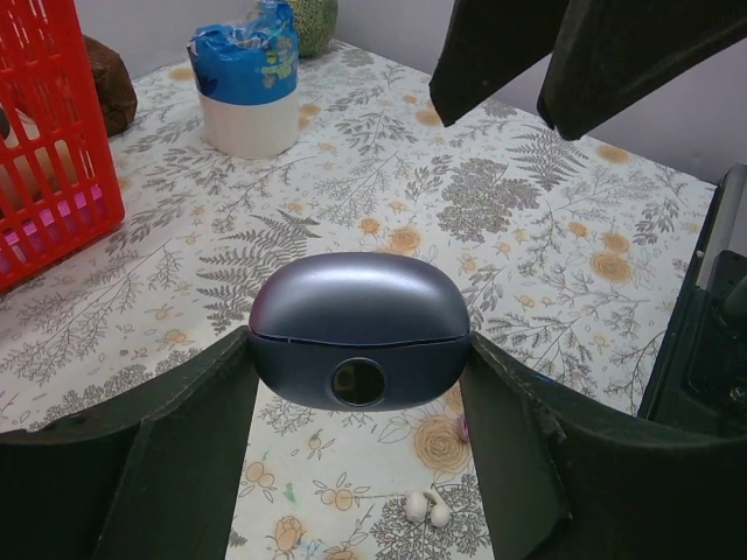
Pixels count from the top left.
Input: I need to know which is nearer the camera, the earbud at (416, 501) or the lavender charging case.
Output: lavender charging case
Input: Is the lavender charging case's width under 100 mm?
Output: Yes.
